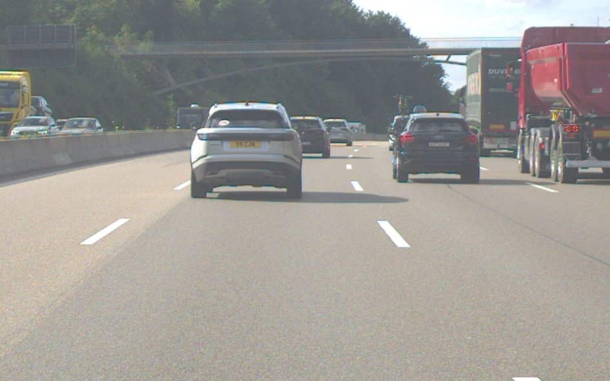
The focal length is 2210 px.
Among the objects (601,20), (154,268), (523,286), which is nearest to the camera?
(523,286)

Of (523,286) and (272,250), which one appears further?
(272,250)

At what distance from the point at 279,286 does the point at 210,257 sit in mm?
3554

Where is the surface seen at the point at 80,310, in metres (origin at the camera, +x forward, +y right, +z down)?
(16.55, -1.68, 0.89)

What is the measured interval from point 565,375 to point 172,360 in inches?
93.4

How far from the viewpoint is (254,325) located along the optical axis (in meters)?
15.5

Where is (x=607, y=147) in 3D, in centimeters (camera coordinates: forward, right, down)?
(4616, 630, -88)

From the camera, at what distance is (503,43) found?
7837 cm

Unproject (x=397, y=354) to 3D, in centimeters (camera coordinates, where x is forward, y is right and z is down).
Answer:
(1383, 58, 102)

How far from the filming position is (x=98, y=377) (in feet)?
41.2

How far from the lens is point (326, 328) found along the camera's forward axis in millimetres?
15399

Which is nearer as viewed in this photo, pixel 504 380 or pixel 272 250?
pixel 504 380

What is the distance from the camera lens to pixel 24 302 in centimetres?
1710

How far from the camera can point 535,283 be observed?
19.4 meters

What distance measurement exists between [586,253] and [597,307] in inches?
258

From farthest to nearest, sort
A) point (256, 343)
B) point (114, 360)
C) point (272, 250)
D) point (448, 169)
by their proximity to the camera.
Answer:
point (448, 169) → point (272, 250) → point (256, 343) → point (114, 360)

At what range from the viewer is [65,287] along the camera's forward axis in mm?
18647

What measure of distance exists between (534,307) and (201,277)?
387 cm

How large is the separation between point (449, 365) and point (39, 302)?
16.3 ft

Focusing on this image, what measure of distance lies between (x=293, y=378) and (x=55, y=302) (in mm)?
5047

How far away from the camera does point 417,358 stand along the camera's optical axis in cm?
1361

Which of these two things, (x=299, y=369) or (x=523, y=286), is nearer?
(x=299, y=369)

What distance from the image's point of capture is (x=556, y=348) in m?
14.1
